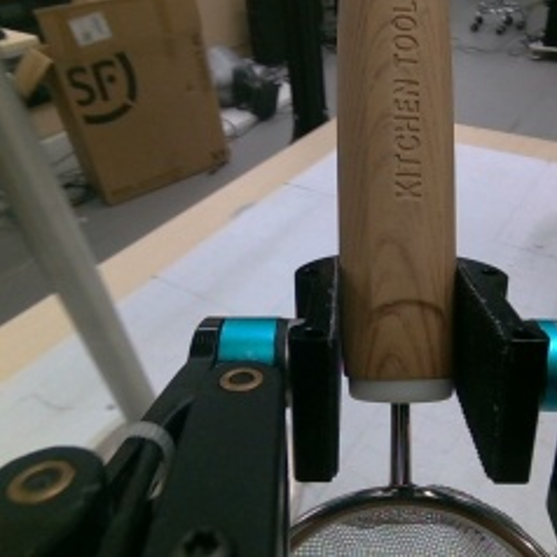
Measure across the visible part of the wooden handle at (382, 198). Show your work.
True span ≈ 1.9 cm
Endpoints: (341, 199), (453, 198)
Span in the image = √((453 - 341)² + (199 - 198)²) = 112 px
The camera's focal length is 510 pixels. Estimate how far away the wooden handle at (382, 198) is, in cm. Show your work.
Depth = focal length · true span / span in the image = 510 · 1.9 / 112 = 8.7 cm
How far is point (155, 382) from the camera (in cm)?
37.2
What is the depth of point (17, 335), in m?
0.42
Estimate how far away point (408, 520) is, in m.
0.09
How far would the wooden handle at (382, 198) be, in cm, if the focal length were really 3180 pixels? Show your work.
Depth = focal length · true span / span in the image = 3180 · 1.9 / 112 = 53.9 cm
